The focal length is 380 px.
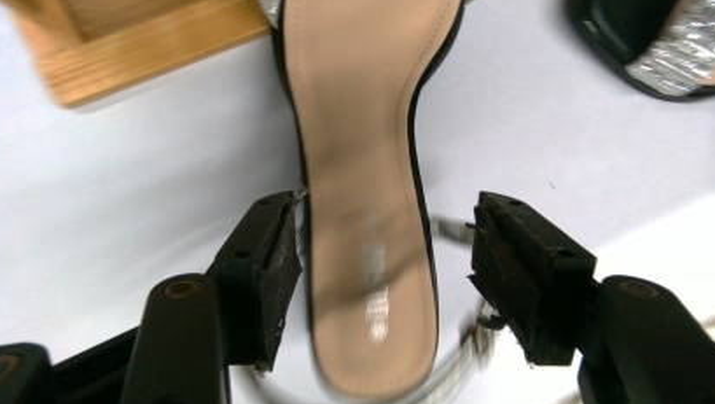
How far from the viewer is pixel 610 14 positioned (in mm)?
191

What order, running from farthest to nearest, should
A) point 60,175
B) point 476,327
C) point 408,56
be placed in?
point 476,327 > point 60,175 > point 408,56

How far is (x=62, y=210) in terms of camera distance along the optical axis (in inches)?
6.77

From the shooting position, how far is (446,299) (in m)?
0.207

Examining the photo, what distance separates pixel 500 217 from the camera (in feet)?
0.314

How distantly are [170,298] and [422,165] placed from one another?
0.498 ft

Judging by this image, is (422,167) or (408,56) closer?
(408,56)

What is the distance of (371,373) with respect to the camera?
0.499 ft

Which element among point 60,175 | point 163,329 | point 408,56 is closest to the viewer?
point 163,329

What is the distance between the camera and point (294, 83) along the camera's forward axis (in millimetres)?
146

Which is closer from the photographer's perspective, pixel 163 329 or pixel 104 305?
pixel 163 329

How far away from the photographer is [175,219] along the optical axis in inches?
7.11

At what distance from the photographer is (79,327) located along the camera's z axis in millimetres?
177

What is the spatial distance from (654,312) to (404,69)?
0.117 m

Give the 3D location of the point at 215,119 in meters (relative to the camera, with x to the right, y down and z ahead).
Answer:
(-0.067, -0.039, 0.180)

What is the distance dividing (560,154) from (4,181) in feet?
0.902

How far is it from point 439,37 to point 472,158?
73 millimetres

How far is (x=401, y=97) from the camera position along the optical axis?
0.496ft

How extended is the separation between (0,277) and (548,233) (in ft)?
0.732

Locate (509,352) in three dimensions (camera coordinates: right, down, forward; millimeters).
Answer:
(87, 86, 216)

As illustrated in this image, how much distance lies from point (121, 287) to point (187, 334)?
149 mm

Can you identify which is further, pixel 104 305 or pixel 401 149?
pixel 104 305

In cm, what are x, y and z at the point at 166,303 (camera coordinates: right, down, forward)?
(-3.3, 1.8, 6.6)
